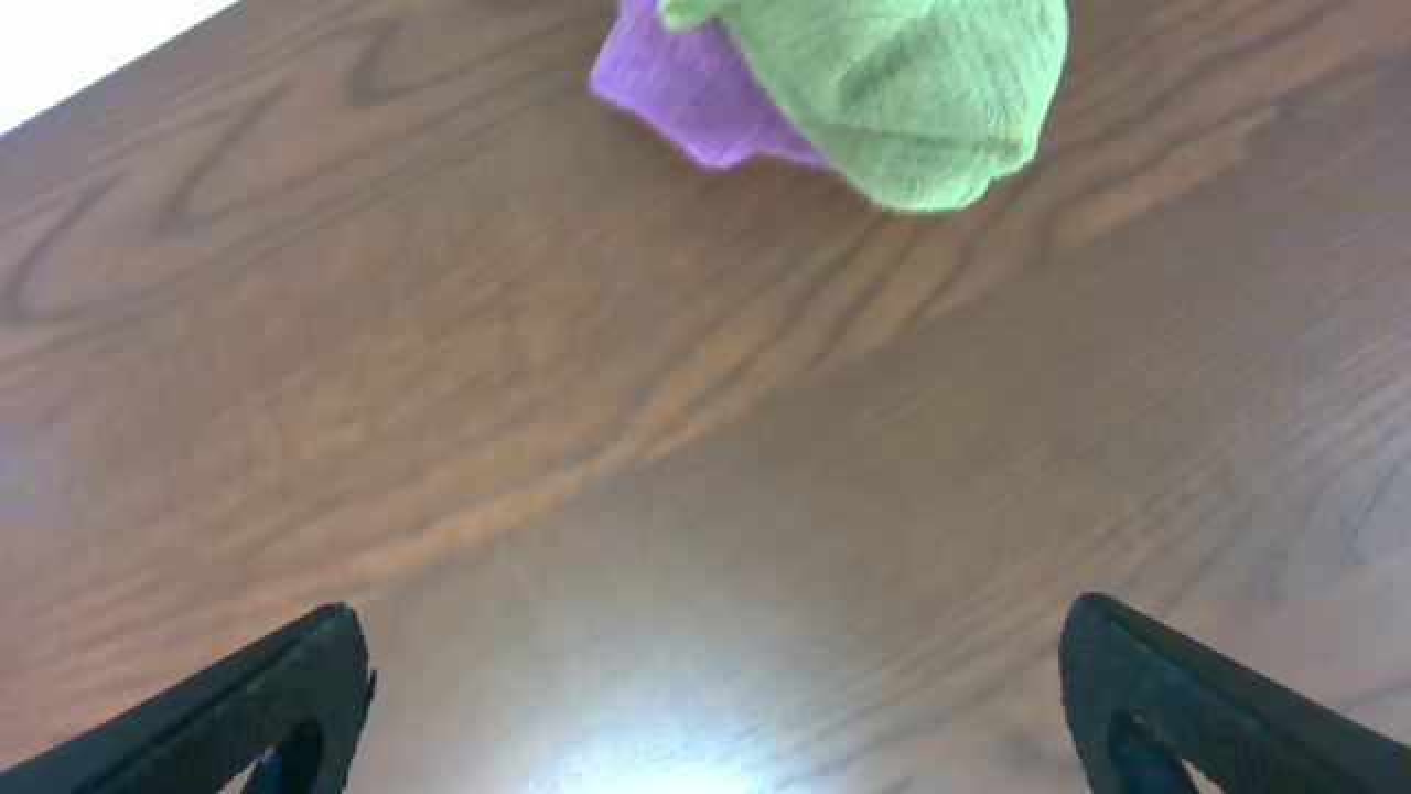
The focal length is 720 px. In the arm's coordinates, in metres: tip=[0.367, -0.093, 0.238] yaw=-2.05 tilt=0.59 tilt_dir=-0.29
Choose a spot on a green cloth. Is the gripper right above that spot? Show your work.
Green cloth: at (909, 80)
Going straight down, the gripper lands at: (766, 548)
Gap right in the image: about 0.060 m
Gap up in the image: about 0.184 m
Image right, in the arm's axes = (cos(yaw), sin(yaw)) = (cos(-2.05), sin(-2.05)) = (-0.461, -0.887)
Image up, in the arm's axes = (-sin(yaw), cos(yaw)) = (0.887, -0.461)
Move = gap right * image right + gap up * image up = 0.060 * (-0.461, -0.887) + 0.184 * (0.887, -0.461) = (0.136, -0.138) m
Goal = tip + move = (0.367, -0.093) + (0.136, -0.138) = (0.503, -0.231) m
Distance to move = sqrt(0.136^2 + (-0.138)^2) = 0.194 m
Lined up (within 0.02 m)? 0.194 >= 0.02, so no
